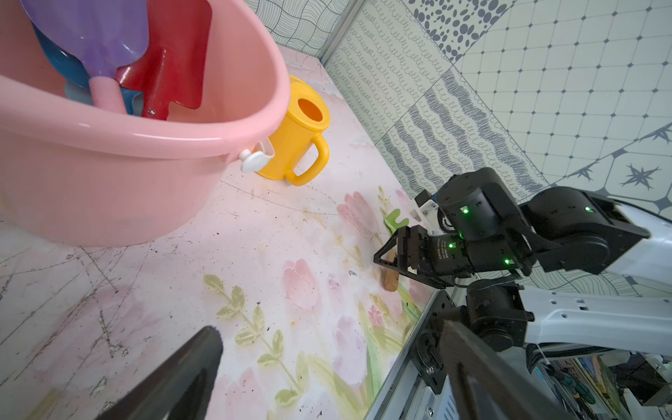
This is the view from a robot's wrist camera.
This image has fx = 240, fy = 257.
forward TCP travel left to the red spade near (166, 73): 18.1 cm
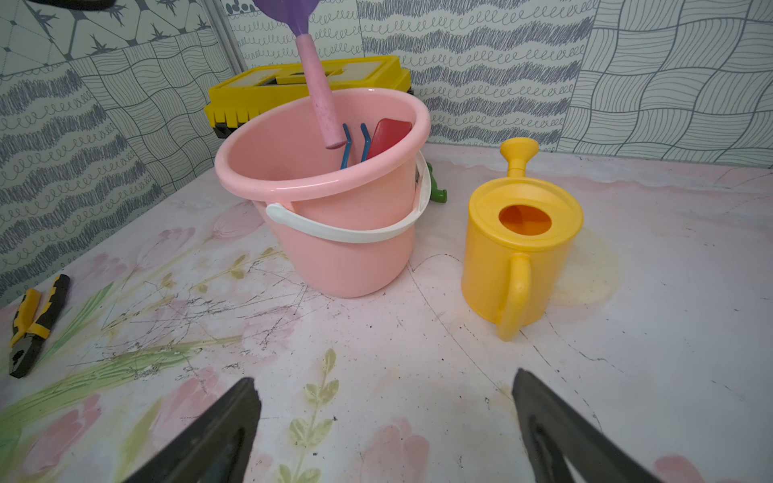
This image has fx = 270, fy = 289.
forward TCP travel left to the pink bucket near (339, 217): 15.4 cm
